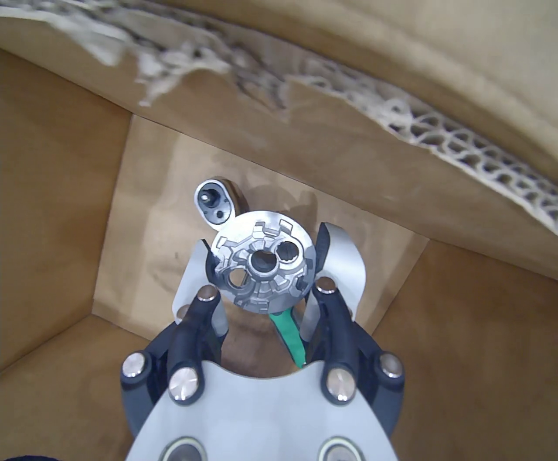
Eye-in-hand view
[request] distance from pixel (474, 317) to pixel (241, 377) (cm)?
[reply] Approx. 14.9 cm
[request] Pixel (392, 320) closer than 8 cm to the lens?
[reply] Nope
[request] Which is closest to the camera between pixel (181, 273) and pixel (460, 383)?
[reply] Pixel (460, 383)
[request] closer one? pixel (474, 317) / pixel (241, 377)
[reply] Pixel (241, 377)
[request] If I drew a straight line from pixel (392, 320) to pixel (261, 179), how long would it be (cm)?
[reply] Approx. 17.5 cm
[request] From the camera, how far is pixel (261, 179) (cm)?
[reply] Approx. 18.6 cm
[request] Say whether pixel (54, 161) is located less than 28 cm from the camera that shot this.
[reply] Yep
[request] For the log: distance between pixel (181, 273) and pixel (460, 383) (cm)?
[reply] Approx. 22.7 cm
